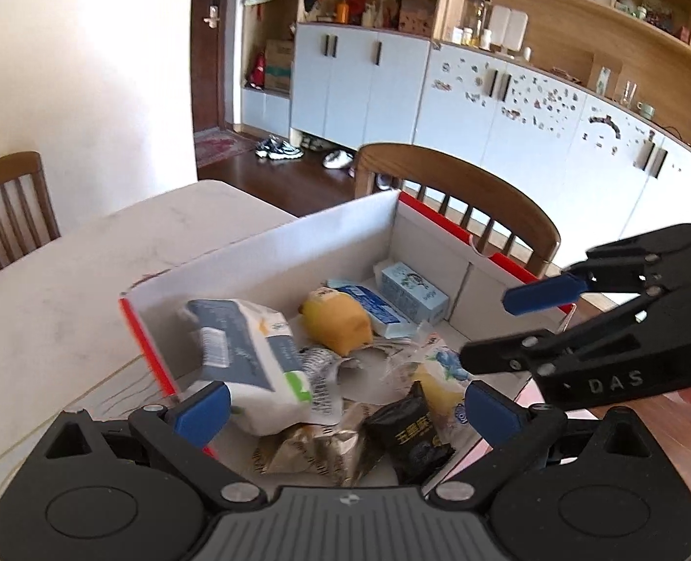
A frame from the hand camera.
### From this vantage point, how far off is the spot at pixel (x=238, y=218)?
About 1.6 feet

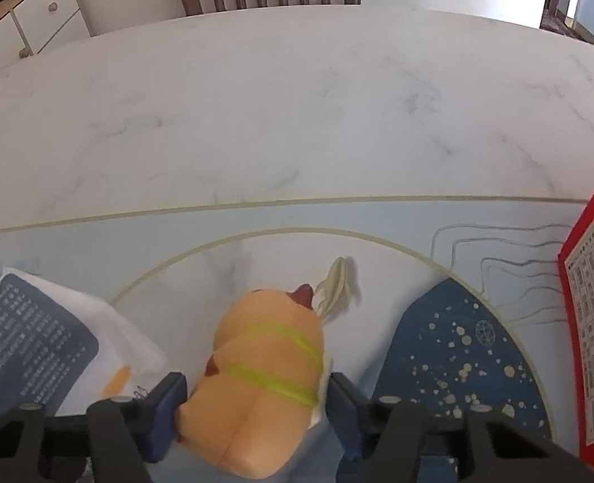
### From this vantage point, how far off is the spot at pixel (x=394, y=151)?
About 0.9 feet

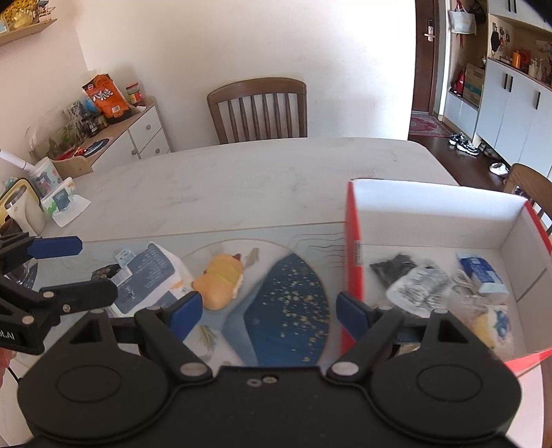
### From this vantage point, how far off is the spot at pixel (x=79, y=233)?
About 1.5 feet

